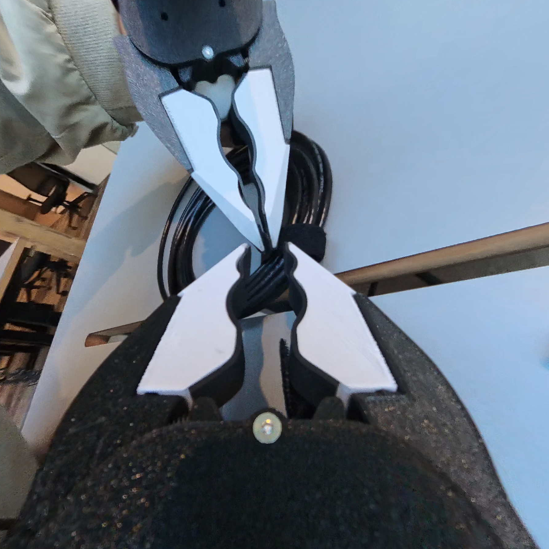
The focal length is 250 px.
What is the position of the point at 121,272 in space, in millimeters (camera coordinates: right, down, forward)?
(-240, -4, 383)

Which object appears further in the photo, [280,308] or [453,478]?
[280,308]

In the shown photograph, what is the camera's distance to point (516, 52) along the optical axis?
5.93 inches

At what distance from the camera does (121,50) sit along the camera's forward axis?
124 mm

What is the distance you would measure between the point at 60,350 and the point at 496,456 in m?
0.565

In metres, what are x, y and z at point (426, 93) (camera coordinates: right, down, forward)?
(0.109, -0.130, 0.177)

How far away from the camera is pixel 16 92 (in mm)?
190

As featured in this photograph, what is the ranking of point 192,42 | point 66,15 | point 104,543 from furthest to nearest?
point 66,15 > point 192,42 > point 104,543

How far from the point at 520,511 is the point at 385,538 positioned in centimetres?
10.5

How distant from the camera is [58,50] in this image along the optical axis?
0.625 feet

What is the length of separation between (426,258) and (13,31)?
1.081 feet

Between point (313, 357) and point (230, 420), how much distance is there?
0.473 ft

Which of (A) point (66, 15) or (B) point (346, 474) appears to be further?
(A) point (66, 15)

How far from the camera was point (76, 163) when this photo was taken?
11.904 feet

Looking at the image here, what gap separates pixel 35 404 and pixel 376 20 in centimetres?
69.1

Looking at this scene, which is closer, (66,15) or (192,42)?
(192,42)

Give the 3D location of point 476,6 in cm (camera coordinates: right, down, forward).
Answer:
(14.5, -19.2, 17.6)

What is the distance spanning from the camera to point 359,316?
3.36 inches

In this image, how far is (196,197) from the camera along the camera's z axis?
31.3 cm

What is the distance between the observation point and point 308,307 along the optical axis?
0.089 metres

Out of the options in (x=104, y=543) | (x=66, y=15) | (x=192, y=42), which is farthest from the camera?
(x=66, y=15)

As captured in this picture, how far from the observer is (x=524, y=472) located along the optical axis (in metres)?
0.098

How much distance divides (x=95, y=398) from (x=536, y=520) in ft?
0.507
